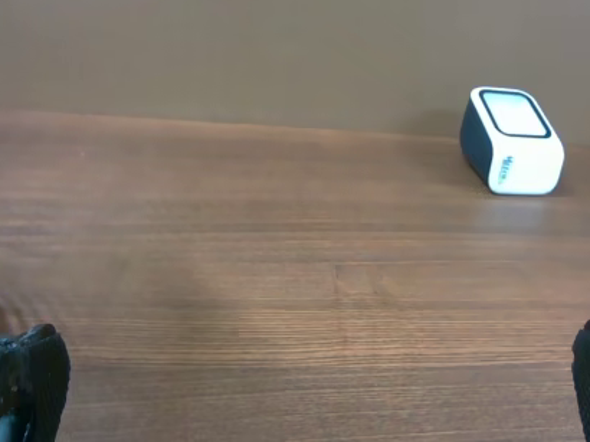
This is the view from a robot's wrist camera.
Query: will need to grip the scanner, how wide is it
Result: 11.6 cm
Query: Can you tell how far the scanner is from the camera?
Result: 51.2 cm
